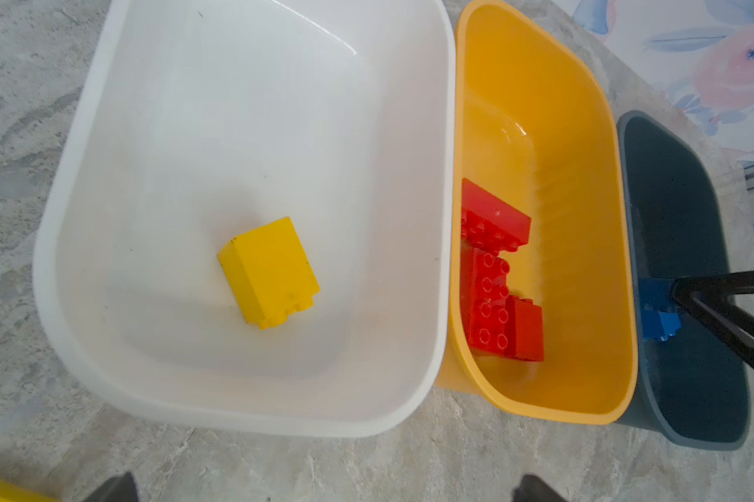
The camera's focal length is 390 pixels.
Prompt: In pixel coordinates, is x of the yellow brick at pixel x=264, y=261 minus x of the small red lego at pixel x=494, y=225 positive or negative?
Response: negative

Prompt: If a bug swapped left and right in a detector, which object would it wrongly call the right one, the yellow brick at pixel x=264, y=261 or the small red lego at pixel x=494, y=225?
Response: the yellow brick

